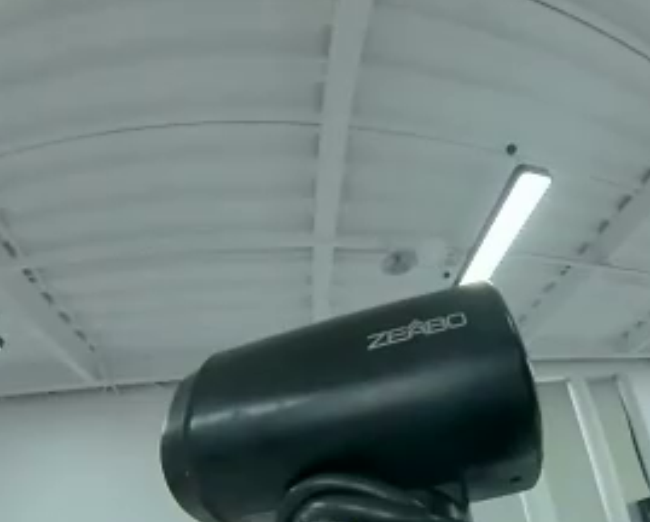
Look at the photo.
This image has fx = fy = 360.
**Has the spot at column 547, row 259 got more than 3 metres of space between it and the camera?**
no

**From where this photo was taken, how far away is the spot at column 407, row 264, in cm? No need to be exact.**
197 centimetres

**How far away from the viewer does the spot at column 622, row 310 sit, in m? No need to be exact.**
2.99 metres

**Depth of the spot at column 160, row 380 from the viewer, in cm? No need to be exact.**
301 centimetres

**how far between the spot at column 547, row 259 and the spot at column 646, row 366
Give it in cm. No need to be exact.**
318 centimetres

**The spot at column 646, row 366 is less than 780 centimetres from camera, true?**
yes

